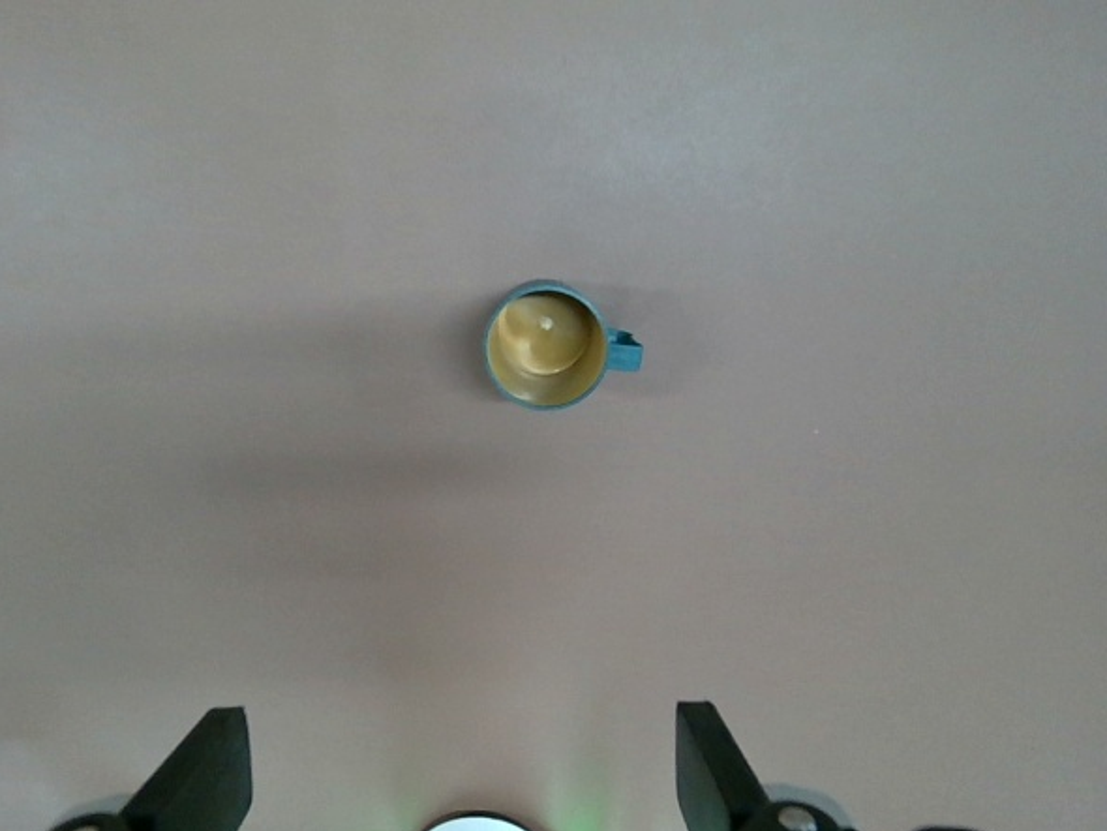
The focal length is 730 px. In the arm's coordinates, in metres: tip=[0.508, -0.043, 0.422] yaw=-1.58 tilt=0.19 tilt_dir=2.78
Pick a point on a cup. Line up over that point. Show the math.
Cup: pixel (550, 346)
Spot straight below the gripper: (527, 370)
Offset right in the picture ≈ 0.018 m
Offset up in the picture ≈ 0.018 m
Picture right, in the arm's axes = (cos(yaw), sin(yaw)) = (cos(-1.58), sin(-1.58)) = (-0.009, -1.000)
Picture up, in the arm's axes = (-sin(yaw), cos(yaw)) = (1.000, -0.009)
Move = offset right × picture right + offset up × picture up = 0.018 × (-0.009, -1.000) + 0.018 × (1.000, -0.009) = (0.018, -0.018) m
Target = tip + move = (0.508, -0.043) + (0.018, -0.018) = (0.526, -0.061) m
Distance to move = √(0.018² + (-0.018)²) = 0.025 m
Lined up already (within 0.02 m)? 0.025 ≥ 0.02, so no
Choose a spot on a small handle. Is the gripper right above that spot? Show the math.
Small handle: pixel (625, 355)
Spot straight below the gripper: (527, 370)
Offset right in the picture ≈ 0.071 m
Offset up in the picture ≈ 0.020 m
Picture right, in the arm's axes = (cos(yaw), sin(yaw)) = (cos(-1.58), sin(-1.58)) = (-0.009, -1.000)
Picture up, in the arm's axes = (-sin(yaw), cos(yaw)) = (1.000, -0.009)
Move = offset right × picture right + offset up × picture up = 0.071 × (-0.009, -1.000) + 0.020 × (1.000, -0.009) = (0.019, -0.071) m
Target = tip + move = (0.508, -0.043) + (0.019, -0.071) = (0.527, -0.114) m
Distance to move = √(0.019² + (-0.071)²) = 0.073 m
Lined up (within 0.02 m)? 0.073 ≥ 0.02, so no
